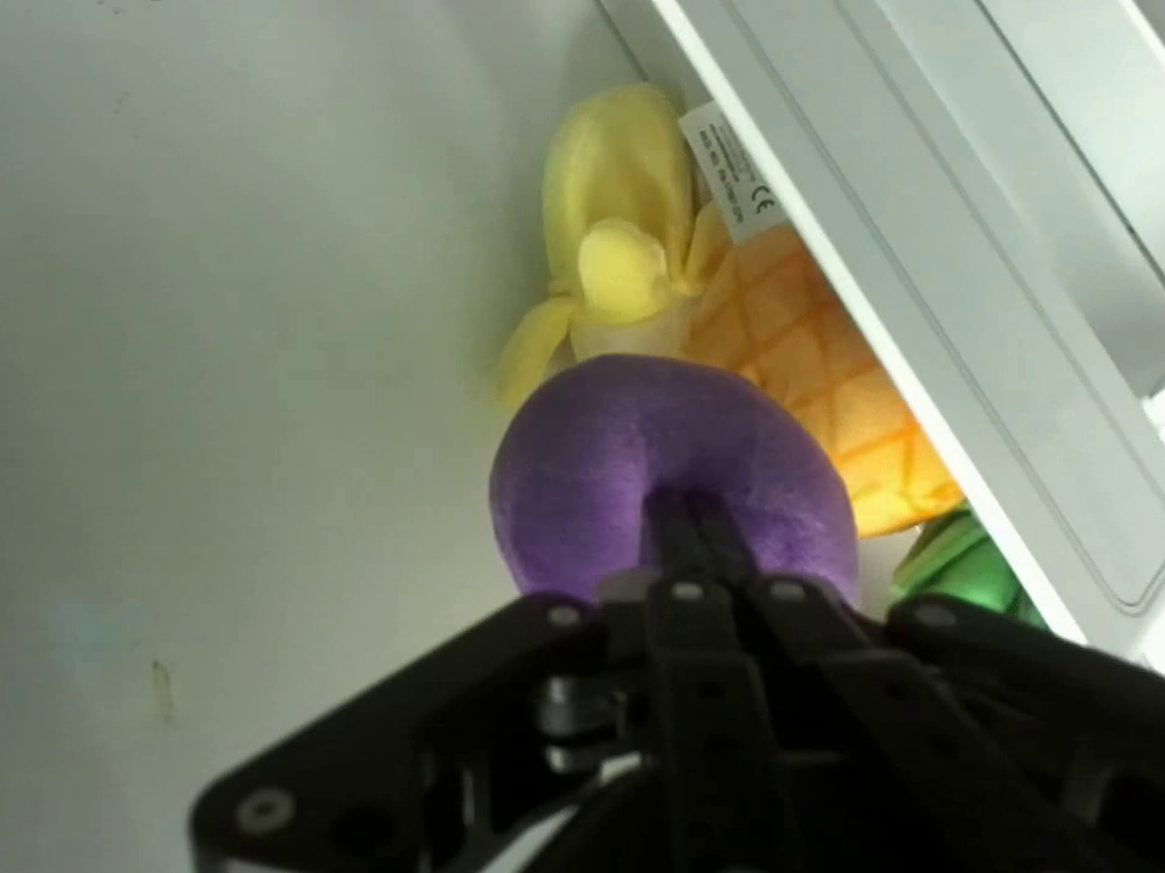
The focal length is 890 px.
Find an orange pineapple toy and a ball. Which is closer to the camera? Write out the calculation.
Orange pineapple toy: pixel (816, 353), depth: about 24.5 cm
Ball: pixel (572, 474), depth: about 17.2 cm
Compare the depths: 17.2 < 24.5
Closer: ball
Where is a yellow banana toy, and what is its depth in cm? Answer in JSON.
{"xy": [617, 183], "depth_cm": 31.2}
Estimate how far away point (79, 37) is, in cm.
31.7
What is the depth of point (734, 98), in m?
0.21
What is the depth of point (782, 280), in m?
0.25
